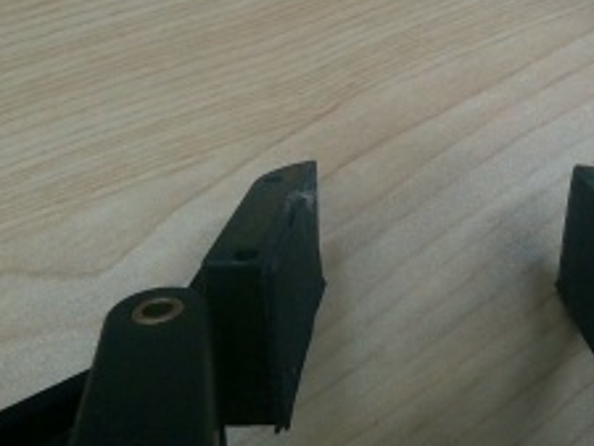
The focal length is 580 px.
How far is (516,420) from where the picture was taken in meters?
0.09

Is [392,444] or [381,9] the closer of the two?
[392,444]

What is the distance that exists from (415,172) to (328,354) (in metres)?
0.04

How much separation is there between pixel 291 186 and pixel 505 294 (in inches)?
1.79

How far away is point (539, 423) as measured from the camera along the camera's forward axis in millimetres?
92

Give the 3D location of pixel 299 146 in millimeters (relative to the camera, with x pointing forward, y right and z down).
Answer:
(124, 1, -17)

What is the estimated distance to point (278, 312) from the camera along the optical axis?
73mm

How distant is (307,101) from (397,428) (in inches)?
2.82

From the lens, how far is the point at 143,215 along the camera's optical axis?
0.12 meters

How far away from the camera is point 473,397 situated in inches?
3.77

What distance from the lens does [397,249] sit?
0.11 meters

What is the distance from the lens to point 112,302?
0.11 meters

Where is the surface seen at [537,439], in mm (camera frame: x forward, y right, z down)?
(91, 40, 36)

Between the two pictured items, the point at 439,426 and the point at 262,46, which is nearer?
the point at 439,426

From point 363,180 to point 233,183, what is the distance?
27 mm

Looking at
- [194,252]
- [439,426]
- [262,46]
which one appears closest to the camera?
[439,426]

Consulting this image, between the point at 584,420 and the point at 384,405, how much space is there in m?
0.03

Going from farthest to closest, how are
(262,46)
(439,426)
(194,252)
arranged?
1. (262,46)
2. (194,252)
3. (439,426)

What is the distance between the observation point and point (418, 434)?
0.10 m

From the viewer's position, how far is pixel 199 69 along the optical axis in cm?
13.7

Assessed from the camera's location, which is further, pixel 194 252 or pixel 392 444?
pixel 194 252

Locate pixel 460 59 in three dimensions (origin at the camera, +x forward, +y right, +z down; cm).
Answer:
(12.9, 3.8, -3.9)

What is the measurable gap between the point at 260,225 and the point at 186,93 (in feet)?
0.22
